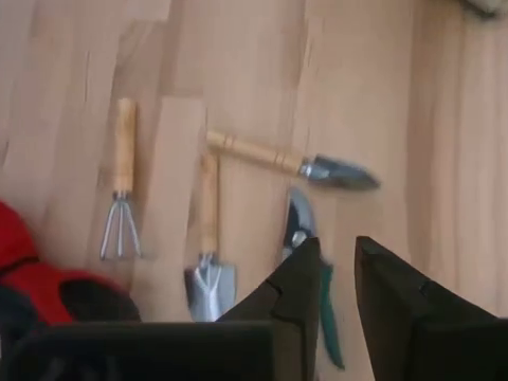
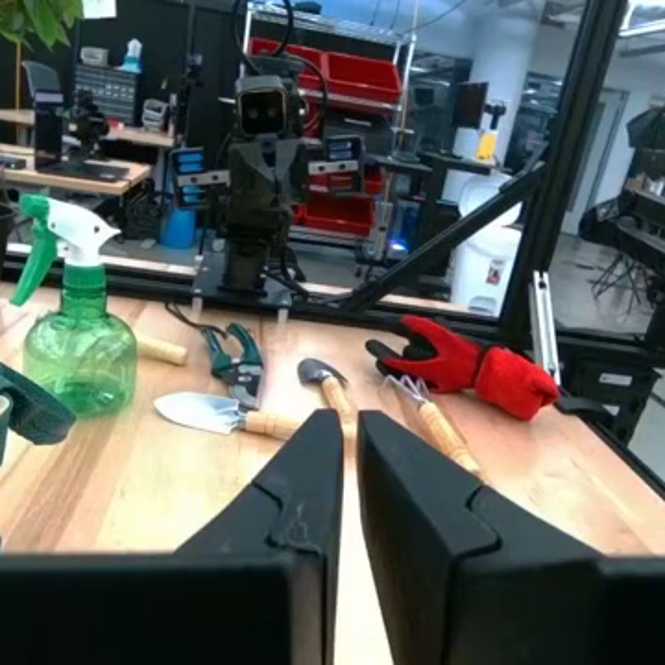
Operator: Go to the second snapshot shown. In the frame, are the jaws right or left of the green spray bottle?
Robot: right
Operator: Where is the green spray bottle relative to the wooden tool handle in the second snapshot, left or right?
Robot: left
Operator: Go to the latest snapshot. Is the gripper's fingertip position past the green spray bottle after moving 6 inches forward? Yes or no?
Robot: no
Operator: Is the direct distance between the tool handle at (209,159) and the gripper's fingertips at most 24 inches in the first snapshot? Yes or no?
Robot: yes
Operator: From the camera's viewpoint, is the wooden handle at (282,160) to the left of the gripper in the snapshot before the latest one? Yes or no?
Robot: yes
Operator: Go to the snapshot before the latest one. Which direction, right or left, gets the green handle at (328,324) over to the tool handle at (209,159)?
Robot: left
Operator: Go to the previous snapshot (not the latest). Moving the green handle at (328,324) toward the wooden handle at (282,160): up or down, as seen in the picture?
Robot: up
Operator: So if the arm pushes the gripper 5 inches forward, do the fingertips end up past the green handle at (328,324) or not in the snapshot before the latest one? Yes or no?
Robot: no
